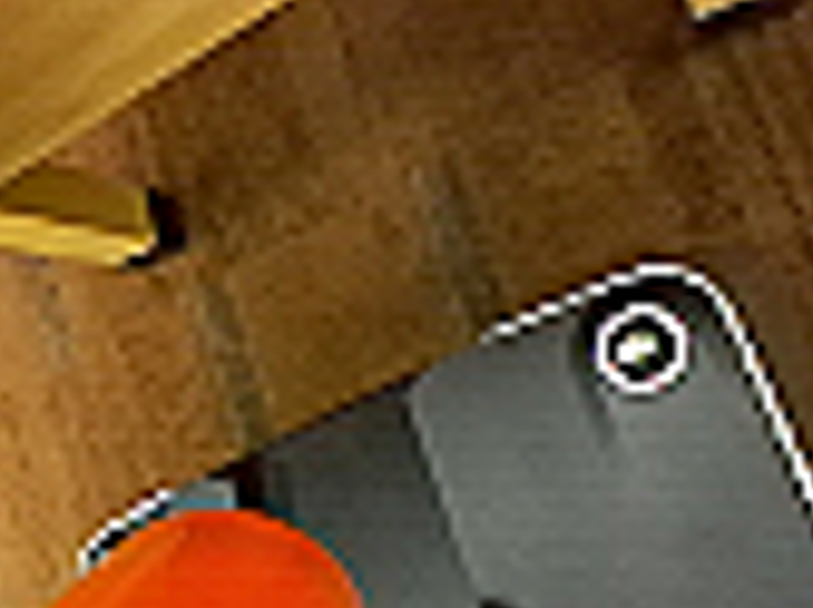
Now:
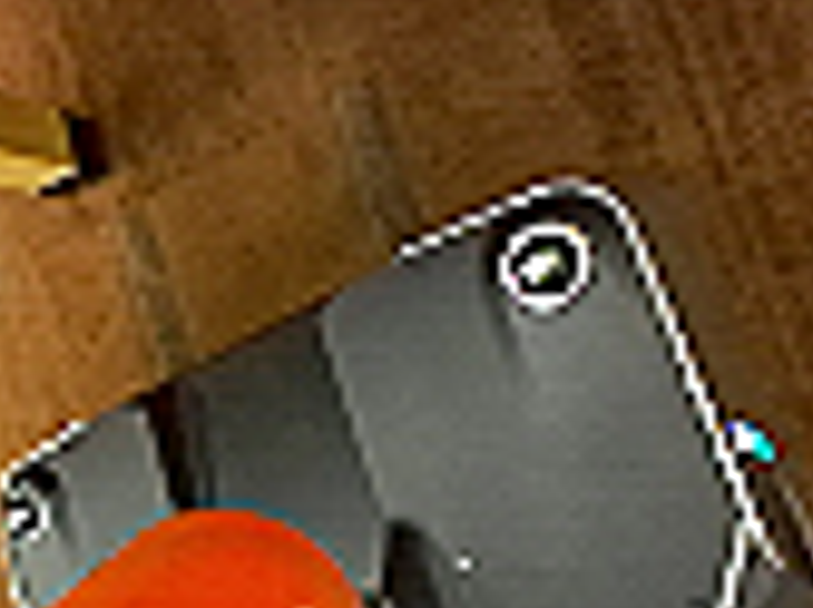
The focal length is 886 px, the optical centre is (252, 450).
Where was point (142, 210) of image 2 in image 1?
[220, 281]
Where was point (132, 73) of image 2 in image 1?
[211, 151]
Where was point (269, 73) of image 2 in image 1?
[347, 151]
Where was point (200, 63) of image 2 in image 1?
[278, 142]
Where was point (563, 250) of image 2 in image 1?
[659, 331]
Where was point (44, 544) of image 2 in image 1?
out of view
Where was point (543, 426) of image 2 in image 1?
[642, 508]
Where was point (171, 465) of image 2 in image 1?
hidden
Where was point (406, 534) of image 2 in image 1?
out of view
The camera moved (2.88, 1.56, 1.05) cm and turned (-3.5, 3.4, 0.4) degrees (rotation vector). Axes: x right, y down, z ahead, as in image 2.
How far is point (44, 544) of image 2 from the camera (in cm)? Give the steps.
In image 1: out of view, so can't triangulate
Estimated depth ~ 85.9 cm
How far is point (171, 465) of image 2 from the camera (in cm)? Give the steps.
In image 1: hidden, so can't triangulate
Estimated depth ~ 79.1 cm
